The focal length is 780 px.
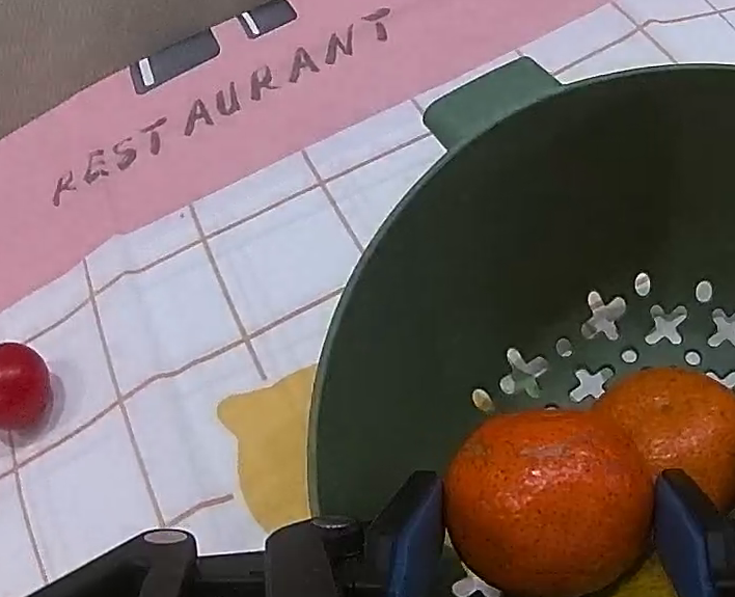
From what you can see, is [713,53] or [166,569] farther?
[713,53]

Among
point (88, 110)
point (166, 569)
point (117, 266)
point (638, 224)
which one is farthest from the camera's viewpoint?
point (88, 110)

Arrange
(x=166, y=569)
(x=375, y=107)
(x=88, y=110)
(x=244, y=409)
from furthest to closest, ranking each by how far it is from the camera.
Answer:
(x=88, y=110) → (x=375, y=107) → (x=244, y=409) → (x=166, y=569)

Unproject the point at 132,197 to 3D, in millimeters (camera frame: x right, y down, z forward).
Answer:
(-98, -40, 306)

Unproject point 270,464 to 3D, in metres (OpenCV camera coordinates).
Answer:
(-0.030, 0.049, 0.228)

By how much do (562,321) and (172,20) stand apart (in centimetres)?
25.5

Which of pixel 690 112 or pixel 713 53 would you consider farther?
pixel 713 53

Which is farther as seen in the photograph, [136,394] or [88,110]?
[88,110]

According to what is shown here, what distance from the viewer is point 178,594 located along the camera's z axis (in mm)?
87

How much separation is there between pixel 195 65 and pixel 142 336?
0.145m

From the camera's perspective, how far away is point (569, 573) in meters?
0.132

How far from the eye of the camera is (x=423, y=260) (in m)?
0.176

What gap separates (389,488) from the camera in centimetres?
16.2

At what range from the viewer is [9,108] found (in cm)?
35.8

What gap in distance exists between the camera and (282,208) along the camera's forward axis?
286 mm

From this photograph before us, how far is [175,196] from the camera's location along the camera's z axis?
302 mm

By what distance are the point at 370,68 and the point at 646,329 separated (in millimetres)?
164

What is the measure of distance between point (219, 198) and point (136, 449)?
4.05 inches

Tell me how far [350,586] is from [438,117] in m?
0.226

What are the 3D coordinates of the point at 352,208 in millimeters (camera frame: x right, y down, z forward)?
(-6, -32, 280)

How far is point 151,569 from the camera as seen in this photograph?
0.308 feet

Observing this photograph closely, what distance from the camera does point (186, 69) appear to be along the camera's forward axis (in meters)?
0.346

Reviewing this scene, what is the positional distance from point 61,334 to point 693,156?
0.224m
